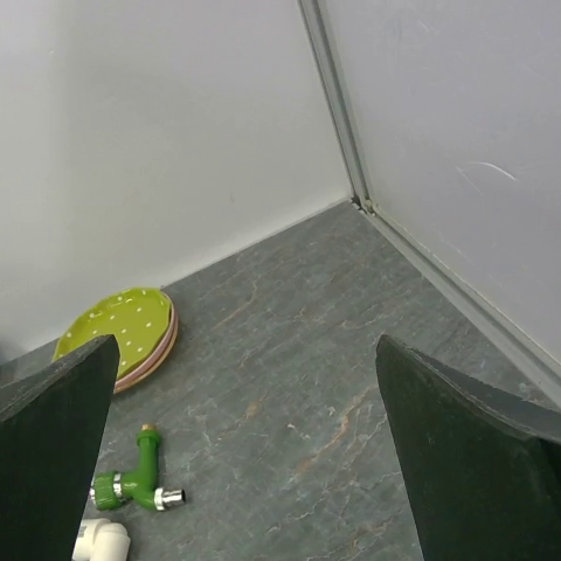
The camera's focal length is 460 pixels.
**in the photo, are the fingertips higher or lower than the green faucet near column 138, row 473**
higher

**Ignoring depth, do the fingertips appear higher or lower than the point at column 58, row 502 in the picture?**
higher

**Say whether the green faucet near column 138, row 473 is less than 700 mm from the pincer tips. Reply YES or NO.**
YES

